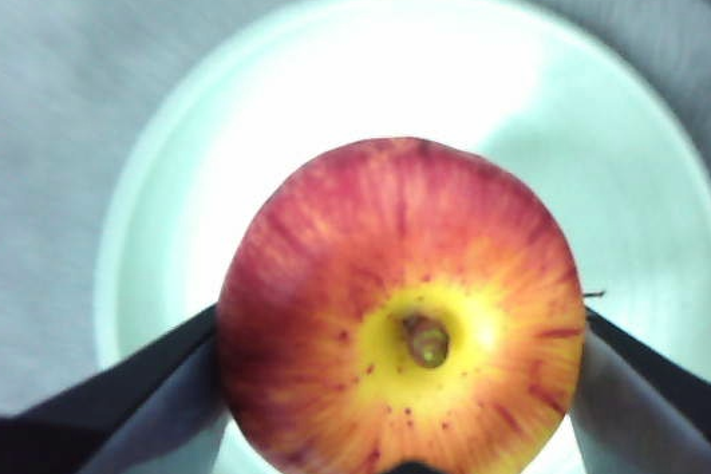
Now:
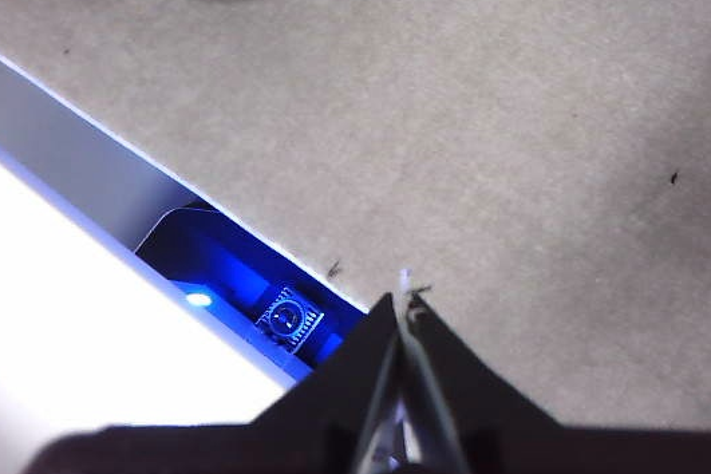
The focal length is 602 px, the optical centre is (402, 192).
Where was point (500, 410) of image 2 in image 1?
on the gripper
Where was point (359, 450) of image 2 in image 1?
on the gripper
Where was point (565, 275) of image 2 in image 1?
out of view
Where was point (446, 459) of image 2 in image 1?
on the gripper
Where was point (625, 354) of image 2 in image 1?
out of view
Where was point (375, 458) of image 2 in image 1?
on the gripper
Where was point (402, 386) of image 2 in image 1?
on the gripper
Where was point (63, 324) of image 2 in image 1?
out of view
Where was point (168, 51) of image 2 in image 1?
out of view
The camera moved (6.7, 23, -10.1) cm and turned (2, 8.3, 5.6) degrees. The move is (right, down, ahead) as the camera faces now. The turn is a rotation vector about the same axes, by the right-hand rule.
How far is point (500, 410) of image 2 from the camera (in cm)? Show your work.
Same point in image 1: it moves with the camera, so can't triangulate
Depth ≈ 8.3 cm
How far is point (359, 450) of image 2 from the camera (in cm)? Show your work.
Same point in image 1: it moves with the camera, so can't triangulate
Depth ≈ 7.8 cm
